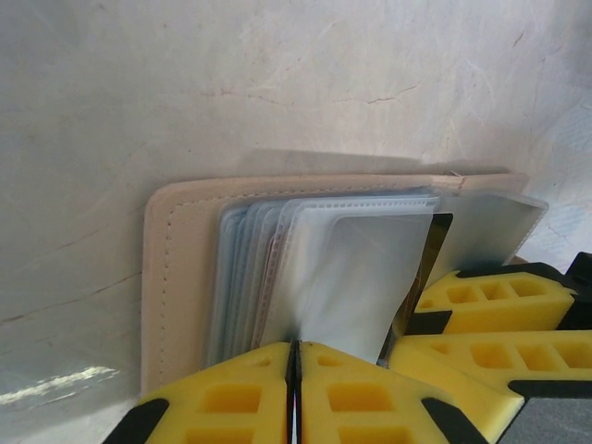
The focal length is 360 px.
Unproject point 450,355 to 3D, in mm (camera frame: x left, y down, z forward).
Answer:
(-50, 41, 113)

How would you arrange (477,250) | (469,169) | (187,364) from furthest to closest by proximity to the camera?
(477,250) → (469,169) → (187,364)

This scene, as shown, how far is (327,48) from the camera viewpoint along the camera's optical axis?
0.07 meters

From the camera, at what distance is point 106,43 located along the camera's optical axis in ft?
0.17

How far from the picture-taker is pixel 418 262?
0.12 metres

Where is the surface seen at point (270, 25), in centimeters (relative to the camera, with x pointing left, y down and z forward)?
(0.4, -3.5, 6.4)

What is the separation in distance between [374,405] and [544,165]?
0.16 meters

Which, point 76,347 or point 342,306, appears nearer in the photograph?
point 76,347

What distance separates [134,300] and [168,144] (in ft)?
0.11

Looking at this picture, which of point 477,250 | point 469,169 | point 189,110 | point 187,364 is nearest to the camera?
point 189,110

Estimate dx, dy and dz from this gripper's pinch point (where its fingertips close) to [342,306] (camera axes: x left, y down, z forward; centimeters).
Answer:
(-1.4, -1.2, 0.8)

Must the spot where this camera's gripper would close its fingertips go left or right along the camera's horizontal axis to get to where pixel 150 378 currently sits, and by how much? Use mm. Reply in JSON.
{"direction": "left", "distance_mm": 33}

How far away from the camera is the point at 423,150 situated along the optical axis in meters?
0.11

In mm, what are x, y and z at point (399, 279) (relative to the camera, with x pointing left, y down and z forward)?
(-34, 18, 113)

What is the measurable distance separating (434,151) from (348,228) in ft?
0.15

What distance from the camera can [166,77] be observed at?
0.06m

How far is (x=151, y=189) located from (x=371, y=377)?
0.177 ft

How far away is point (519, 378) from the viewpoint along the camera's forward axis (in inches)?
3.97

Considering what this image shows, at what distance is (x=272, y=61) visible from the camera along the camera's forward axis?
0.07 m

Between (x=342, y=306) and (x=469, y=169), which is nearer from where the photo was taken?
(x=342, y=306)

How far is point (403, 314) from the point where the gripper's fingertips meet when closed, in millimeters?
50

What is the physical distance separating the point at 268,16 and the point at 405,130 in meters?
0.05

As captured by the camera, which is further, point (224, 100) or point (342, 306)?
point (342, 306)

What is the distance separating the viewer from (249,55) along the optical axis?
0.06m

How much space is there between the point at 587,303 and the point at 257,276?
0.12 metres

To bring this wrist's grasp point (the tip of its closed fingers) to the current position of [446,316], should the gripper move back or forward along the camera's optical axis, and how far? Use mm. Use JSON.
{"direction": "forward", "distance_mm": 38}

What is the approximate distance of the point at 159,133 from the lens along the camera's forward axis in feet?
0.20
